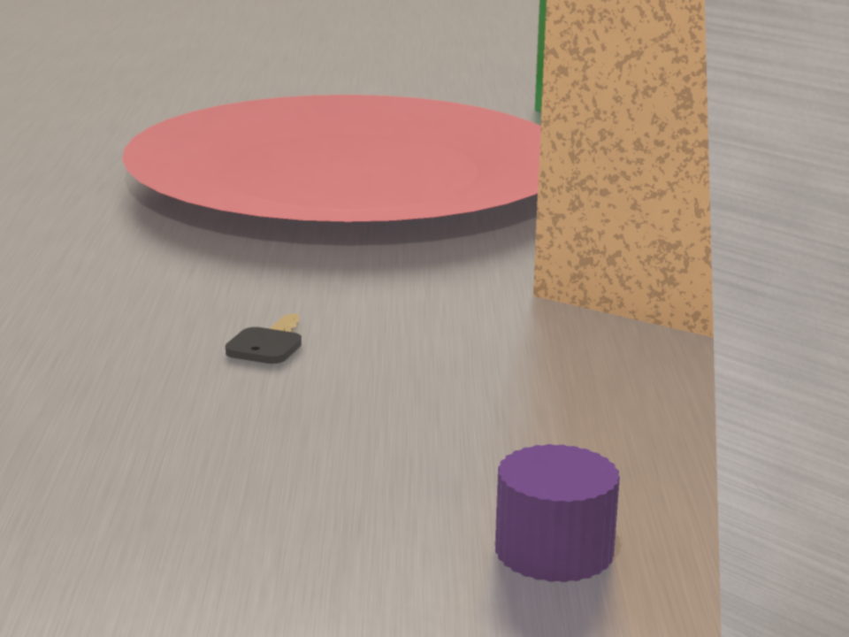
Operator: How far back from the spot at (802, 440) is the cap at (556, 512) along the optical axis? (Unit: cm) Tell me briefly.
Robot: 12.3 centimeters, approximately.
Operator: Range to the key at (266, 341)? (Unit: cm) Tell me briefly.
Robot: Maybe 66.9 centimeters.
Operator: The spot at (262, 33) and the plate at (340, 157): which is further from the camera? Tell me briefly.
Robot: The spot at (262, 33) is deeper.
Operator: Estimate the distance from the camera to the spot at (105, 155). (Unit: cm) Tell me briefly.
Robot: It's about 93.9 centimeters away.
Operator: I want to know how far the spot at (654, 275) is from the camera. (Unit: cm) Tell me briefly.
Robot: Looks like 69.6 centimeters.
